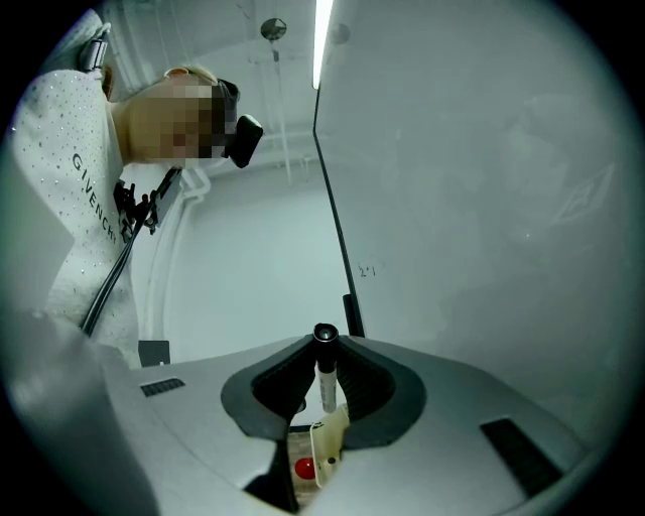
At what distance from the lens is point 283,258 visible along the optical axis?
1678 mm

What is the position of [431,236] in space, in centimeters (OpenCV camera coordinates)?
(7.7, -1.5, 9.5)

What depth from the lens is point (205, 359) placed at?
119.5cm

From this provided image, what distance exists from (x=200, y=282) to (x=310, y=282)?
4.358 feet

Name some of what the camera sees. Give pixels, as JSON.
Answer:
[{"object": "whiteboard marker", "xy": [326, 385]}]

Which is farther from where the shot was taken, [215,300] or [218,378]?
[215,300]

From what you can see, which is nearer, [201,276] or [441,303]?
[441,303]

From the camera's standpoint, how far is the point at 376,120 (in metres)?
0.130

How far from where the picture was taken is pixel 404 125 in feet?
0.314

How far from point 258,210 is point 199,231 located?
90.1 centimetres

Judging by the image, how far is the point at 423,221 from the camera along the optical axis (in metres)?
0.100

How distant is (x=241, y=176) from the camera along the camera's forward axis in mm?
2153

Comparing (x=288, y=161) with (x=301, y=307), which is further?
(x=288, y=161)

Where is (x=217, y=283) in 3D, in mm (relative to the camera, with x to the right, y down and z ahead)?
(-1206, 297, 1523)

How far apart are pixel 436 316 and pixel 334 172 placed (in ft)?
1.028

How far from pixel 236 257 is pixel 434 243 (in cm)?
190.5

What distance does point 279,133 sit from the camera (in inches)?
71.05

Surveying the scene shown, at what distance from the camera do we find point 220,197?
198.1 centimetres
